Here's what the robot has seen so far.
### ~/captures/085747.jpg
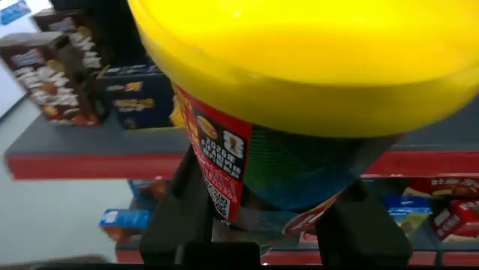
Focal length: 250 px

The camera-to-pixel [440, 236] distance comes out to 656 millimeters.
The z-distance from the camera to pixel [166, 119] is 391 millimeters.
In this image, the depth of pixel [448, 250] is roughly 643 millimeters.
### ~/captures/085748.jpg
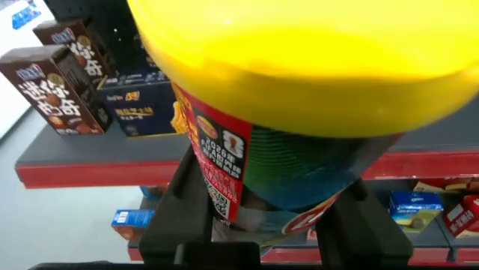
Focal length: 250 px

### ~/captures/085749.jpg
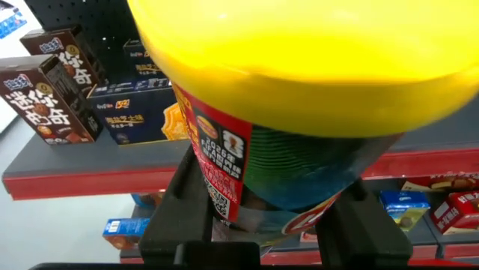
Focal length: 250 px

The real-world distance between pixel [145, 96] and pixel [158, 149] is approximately 95 millimeters.
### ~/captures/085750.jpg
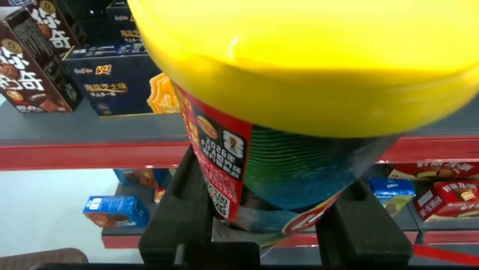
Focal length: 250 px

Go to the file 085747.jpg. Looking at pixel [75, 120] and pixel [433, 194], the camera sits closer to pixel [75, 120].
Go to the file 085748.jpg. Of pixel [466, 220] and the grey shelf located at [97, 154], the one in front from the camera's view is the grey shelf located at [97, 154].
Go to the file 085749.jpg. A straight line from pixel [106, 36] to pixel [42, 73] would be 222 millimeters long.
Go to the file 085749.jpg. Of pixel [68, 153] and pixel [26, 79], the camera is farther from pixel [68, 153].
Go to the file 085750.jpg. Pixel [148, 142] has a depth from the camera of 356 millimeters.
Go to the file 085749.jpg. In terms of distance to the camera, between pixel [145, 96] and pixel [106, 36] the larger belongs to pixel [106, 36].
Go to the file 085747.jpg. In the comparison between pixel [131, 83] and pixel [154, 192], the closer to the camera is pixel [131, 83].
